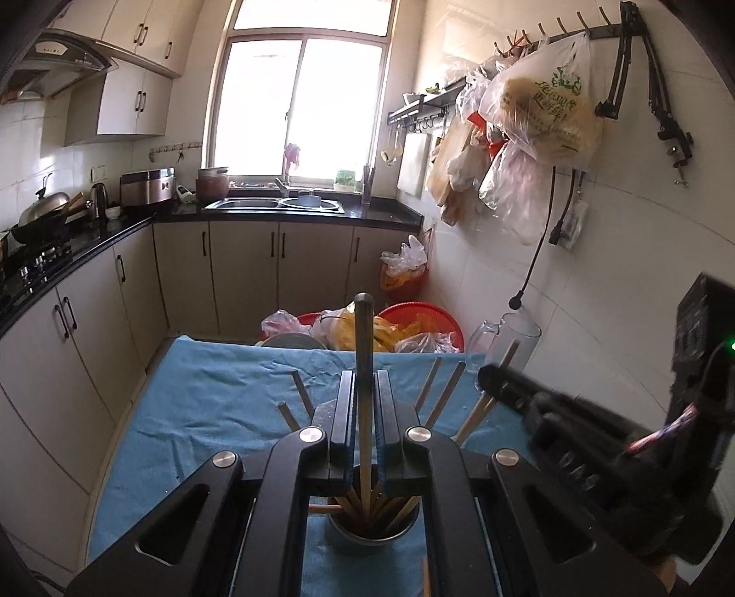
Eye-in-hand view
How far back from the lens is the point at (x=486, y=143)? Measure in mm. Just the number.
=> 659
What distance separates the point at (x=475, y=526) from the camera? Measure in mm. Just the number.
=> 44
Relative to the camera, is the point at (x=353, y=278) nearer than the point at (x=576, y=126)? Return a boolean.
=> False
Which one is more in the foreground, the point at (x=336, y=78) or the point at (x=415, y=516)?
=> point at (x=415, y=516)
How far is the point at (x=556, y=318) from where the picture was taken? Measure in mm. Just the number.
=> 546
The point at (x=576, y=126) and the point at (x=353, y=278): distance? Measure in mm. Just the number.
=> 1239
